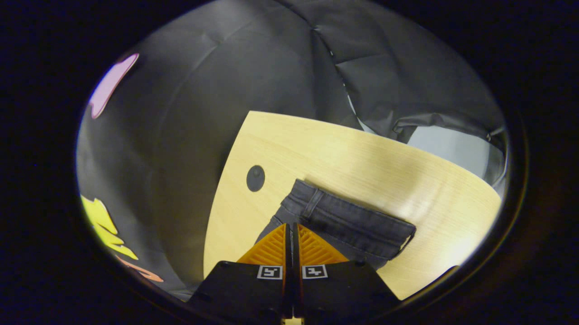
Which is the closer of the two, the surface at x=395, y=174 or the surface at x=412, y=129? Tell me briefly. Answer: Should be the surface at x=395, y=174.
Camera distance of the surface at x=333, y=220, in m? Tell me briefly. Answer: Estimated at 0.154 m.
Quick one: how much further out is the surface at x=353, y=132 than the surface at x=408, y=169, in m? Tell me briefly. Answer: About 0.053 m.
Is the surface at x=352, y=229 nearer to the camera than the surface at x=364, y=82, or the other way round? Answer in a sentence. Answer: It looks like the surface at x=352, y=229 is nearer.
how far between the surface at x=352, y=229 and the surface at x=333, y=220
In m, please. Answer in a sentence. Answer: It comes to 0.026 m.
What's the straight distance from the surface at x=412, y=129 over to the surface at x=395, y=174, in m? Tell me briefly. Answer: About 0.791 m.
